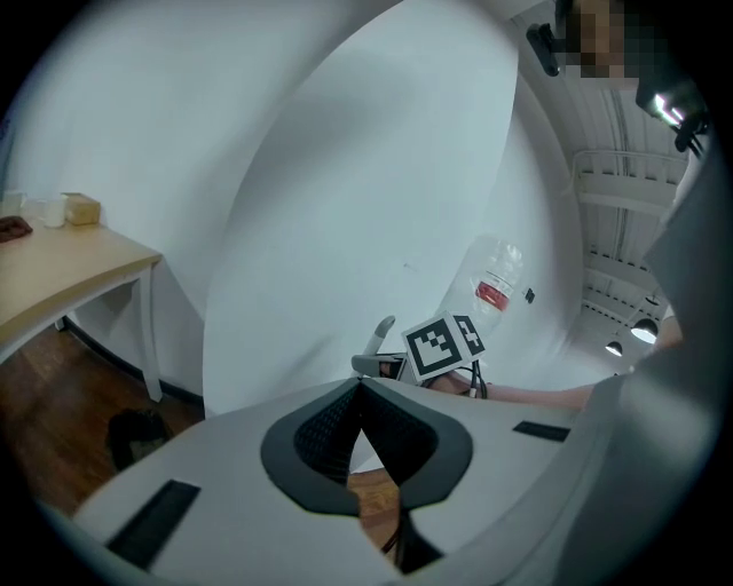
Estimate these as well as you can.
I want to know how far the white wall @ column 343, row 172 is from the camera. Give it in centimetres.

28.3

Distance of the point at column 420, row 308 from the lens in centimetres?

44.7

the point at column 514, row 330 or the point at column 226, row 247 nearer to camera

point at column 226, row 247

How far is the point at column 244, row 317 from where the picture was taken in centimetres?

31.1

From the white wall @ column 343, row 172, how far is the point at column 211, row 261 in centimetres?

29.8

Estimate the distance between the camera and the point at column 388, row 152. Give it in centimetres.

29.3

